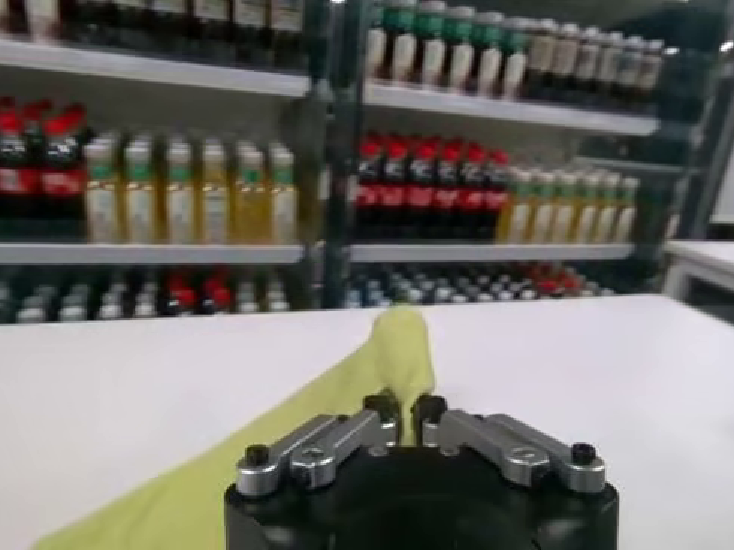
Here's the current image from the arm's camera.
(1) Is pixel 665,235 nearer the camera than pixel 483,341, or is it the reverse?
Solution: pixel 483,341
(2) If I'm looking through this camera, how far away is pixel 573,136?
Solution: 1.67 meters
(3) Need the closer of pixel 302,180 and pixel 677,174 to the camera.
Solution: pixel 302,180
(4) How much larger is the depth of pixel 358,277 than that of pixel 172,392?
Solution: 0.97 meters
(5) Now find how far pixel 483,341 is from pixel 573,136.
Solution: 1.32 meters
